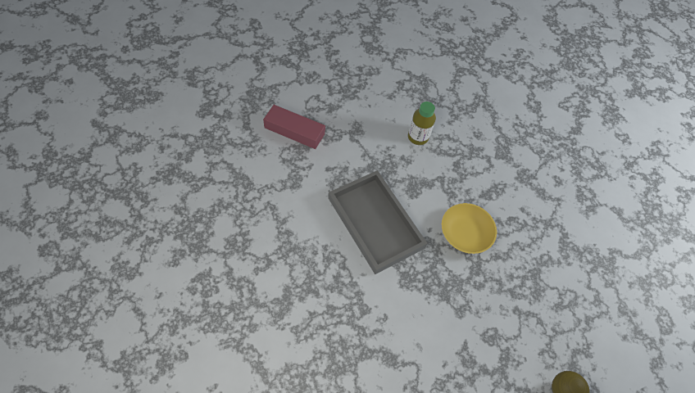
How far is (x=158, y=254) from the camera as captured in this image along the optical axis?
2.969 ft

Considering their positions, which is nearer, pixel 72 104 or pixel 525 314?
pixel 525 314

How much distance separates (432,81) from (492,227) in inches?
15.41

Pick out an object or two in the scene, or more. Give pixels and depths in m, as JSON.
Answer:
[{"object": "bottle", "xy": [422, 124], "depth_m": 1.003}, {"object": "block", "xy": [294, 126], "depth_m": 1.027}, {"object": "tray", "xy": [377, 221], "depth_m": 0.963}, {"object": "bowl", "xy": [469, 228], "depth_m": 0.968}]

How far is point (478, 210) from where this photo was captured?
0.974 m

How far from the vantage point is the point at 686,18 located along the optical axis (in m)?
1.325

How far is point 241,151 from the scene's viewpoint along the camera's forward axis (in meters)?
1.027

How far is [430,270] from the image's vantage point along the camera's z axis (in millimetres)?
924

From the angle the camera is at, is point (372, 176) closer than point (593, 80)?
Yes

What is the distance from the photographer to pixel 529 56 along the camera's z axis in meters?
1.215

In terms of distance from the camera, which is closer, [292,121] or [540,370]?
[540,370]

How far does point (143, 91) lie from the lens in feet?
3.565

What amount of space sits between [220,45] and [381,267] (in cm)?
66.3

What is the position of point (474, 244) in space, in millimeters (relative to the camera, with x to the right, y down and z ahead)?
(243, 92, 951)

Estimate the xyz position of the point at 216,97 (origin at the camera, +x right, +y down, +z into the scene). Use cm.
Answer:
(-28.8, -21.7, 109.1)

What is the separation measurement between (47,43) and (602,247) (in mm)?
1281

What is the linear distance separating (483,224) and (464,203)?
55 mm

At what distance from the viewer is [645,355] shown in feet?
2.858
